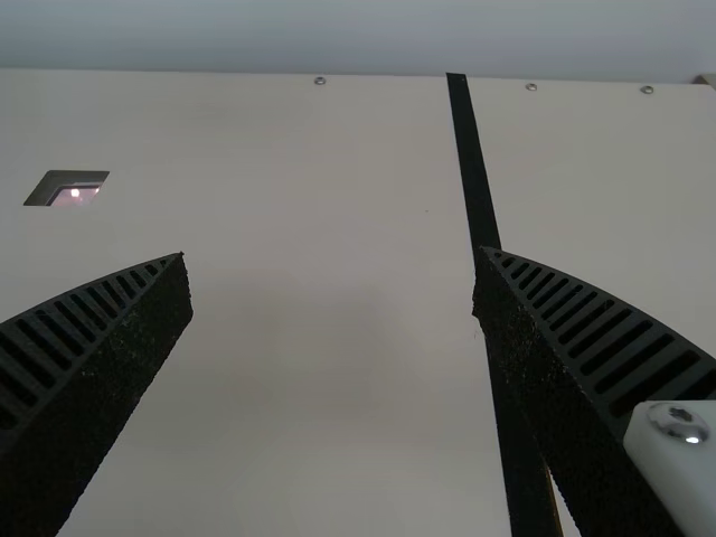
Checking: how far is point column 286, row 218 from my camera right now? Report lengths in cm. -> 39.2
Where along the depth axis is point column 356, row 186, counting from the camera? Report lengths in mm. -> 419
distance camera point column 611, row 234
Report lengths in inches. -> 15.3
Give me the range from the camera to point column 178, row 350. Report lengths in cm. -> 31.1
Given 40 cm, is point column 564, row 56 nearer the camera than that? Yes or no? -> no
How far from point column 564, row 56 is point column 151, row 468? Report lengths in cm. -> 63.7
